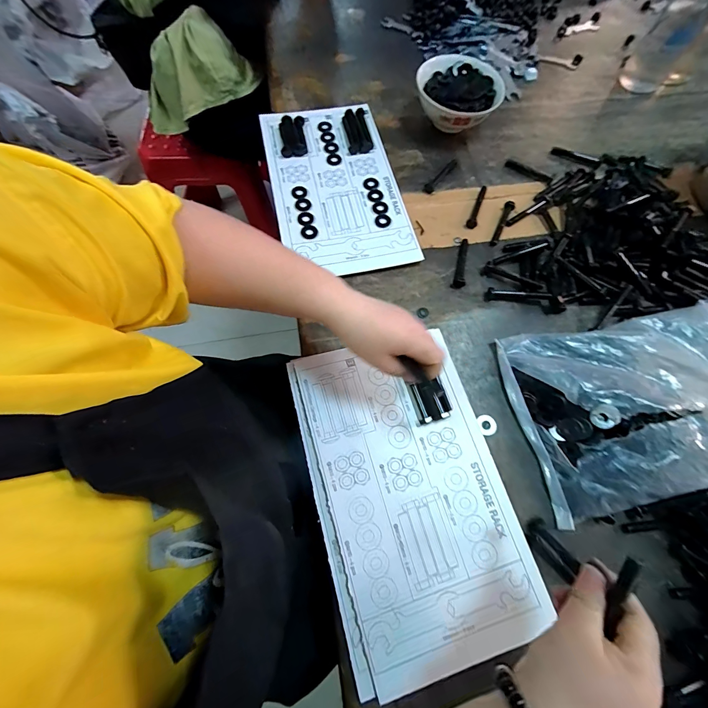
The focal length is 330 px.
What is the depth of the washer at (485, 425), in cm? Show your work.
Edges: (482, 414), (491, 436)
Real size ≈ 2.8 cm
Size in the image = √((491 − 482)² + (436 − 414)²) = 24 px
Depth = focal length × real size ÷ size in the image = 330 × 2.8 ÷ 24 = 38.5 cm
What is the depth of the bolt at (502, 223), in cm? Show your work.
Edges: (512, 201), (490, 245)
Real size ≈ 7.4 cm
Size in the image = √((512 − 490)² + (245 − 201)²) = 49 px
Depth = focal length × real size ÷ size in the image = 330 × 7.4 ÷ 49 = 49.8 cm
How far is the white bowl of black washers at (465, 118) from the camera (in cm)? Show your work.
Edges: (417, 93), (505, 93)
Real size ≈ 14.5 cm
Size in the image = 505 − 417 = 88 px
Depth = focal length × real size ÷ size in the image = 330 × 14.5 ÷ 88 = 54.4 cm
